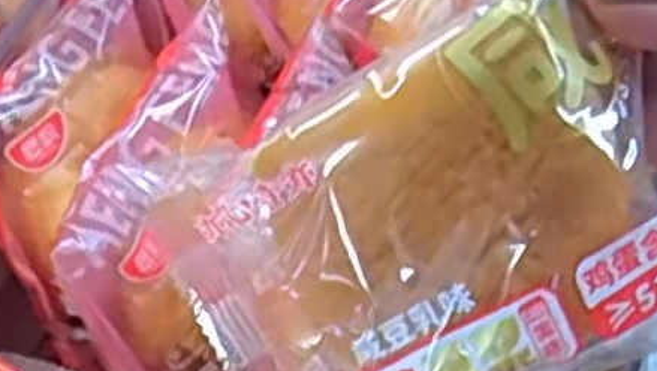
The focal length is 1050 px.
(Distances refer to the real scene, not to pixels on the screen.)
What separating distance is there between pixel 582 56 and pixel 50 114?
0.648 ft

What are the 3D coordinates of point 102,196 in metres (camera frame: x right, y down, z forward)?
(-0.074, 0.004, 0.348)

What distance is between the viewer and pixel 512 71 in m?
0.211

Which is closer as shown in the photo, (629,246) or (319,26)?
(629,246)

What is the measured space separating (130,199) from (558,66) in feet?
0.586

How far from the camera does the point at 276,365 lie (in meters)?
0.229

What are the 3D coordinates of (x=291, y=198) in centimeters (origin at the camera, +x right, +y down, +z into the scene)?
(-0.7, 0.3, 20.9)

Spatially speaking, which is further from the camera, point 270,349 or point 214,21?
point 214,21

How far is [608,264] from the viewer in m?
0.214

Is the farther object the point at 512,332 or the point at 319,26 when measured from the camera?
the point at 319,26

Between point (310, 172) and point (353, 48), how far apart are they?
19.1 cm

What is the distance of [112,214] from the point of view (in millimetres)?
345

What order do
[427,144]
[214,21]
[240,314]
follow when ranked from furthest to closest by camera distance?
[214,21], [240,314], [427,144]

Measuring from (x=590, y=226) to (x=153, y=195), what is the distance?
0.581 ft

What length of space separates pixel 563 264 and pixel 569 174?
0.061 feet

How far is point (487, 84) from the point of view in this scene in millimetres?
211

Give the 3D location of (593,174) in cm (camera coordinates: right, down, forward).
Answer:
(5.5, -0.2, 21.5)

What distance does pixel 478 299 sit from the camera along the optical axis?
21.3 centimetres

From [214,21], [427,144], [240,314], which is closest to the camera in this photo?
[427,144]

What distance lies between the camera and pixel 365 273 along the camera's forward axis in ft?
0.695

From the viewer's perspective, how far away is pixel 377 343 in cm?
21.3

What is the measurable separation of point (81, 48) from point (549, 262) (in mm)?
215

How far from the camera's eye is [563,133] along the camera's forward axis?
21.2cm
